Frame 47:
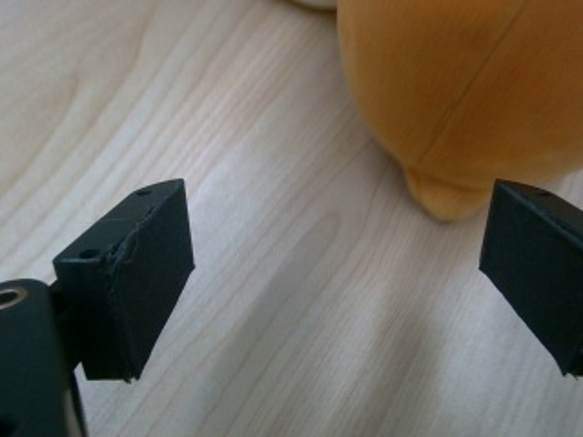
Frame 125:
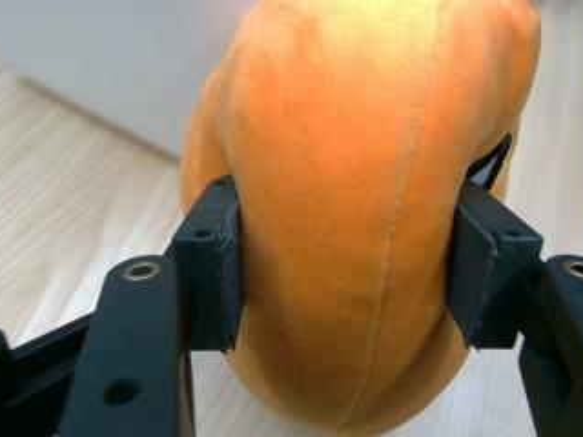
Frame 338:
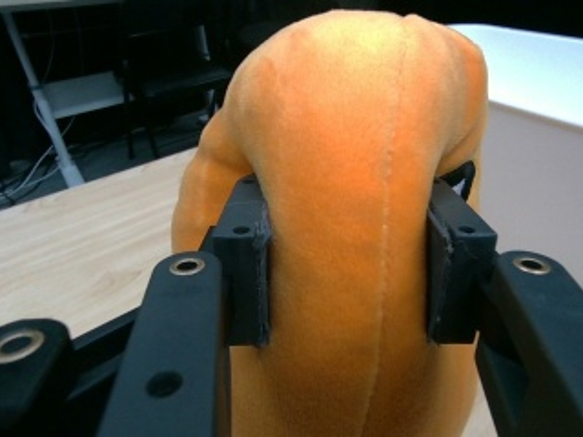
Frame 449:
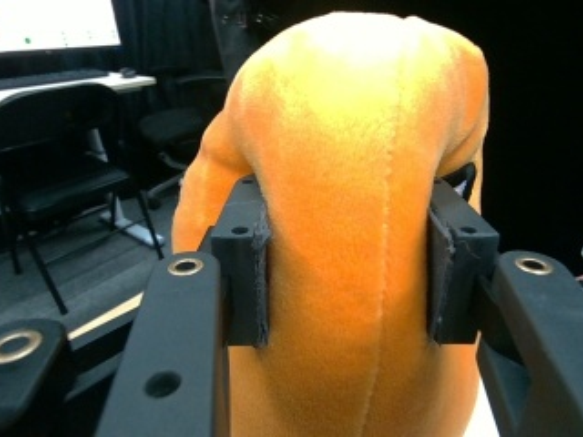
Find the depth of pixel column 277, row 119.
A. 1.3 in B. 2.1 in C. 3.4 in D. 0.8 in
C. 3.4 in

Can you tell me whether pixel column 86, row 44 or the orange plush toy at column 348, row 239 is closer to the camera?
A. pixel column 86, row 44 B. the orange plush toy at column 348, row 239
B. the orange plush toy at column 348, row 239

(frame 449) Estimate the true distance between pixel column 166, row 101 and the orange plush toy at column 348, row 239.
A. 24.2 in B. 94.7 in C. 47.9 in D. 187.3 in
B. 94.7 in

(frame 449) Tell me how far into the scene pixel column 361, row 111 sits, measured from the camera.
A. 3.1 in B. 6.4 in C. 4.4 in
A. 3.1 in

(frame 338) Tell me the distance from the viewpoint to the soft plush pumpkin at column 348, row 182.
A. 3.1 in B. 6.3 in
A. 3.1 in

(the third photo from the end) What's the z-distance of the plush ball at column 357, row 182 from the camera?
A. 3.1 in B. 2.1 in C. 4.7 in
A. 3.1 in

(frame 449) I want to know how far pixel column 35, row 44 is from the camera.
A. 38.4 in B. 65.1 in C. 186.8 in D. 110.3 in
B. 65.1 in

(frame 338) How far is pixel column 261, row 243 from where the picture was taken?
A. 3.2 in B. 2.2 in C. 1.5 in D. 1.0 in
A. 3.2 in

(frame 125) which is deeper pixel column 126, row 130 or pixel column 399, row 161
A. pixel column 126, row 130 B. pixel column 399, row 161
A. pixel column 126, row 130

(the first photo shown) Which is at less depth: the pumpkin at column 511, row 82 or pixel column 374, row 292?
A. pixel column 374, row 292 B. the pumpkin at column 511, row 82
B. the pumpkin at column 511, row 82

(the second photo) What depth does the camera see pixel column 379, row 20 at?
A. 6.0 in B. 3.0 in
B. 3.0 in

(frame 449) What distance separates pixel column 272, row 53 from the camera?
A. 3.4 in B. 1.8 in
A. 3.4 in

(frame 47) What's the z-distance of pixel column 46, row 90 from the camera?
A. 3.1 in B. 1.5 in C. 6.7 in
C. 6.7 in

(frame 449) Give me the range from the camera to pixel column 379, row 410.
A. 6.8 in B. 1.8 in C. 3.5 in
C. 3.5 in

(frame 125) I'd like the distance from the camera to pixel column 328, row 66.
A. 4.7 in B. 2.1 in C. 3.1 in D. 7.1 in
C. 3.1 in

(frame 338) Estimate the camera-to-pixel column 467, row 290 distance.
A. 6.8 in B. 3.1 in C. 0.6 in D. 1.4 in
B. 3.1 in

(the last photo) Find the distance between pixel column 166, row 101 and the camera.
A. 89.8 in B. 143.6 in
A. 89.8 in

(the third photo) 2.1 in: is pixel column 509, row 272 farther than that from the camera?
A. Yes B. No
A. Yes

